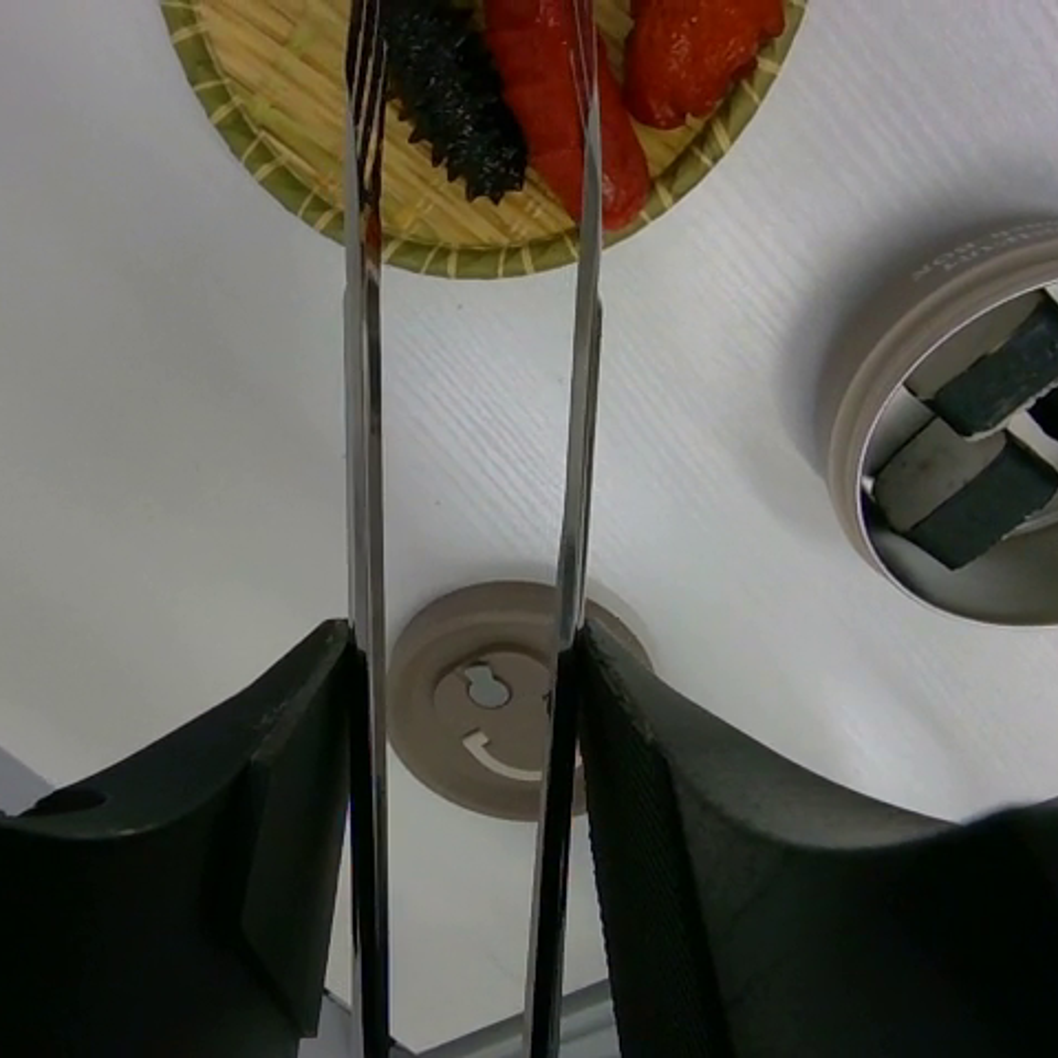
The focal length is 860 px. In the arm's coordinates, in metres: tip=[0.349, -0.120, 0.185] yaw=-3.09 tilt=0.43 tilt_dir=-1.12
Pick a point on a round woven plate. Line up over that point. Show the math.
Round woven plate: pixel (263, 60)
Spot straight below the gripper: (551, 364)
Offset right in the image ≈ -0.085 m
Offset up in the image ≈ 0.095 m
Image right, in the arm's axes = (cos(yaw), sin(yaw)) = (cos(-3.09), sin(-3.09)) = (-0.999, -0.052)
Image up, in the arm's axes = (-sin(yaw), cos(yaw)) = (0.052, -0.999)
Move = offset right × image right + offset up × image up = -0.085 × (-0.999, -0.052) + 0.095 × (0.052, -0.999) = (0.090, -0.090) m
Goal = tip + move = (0.349, -0.120) + (0.090, -0.090) = (0.439, -0.210) m
Distance to move = √(0.090² + (-0.090)²) = 0.127 m
Already lined up (within 0.02 m)? 0.127 ≥ 0.02, so no
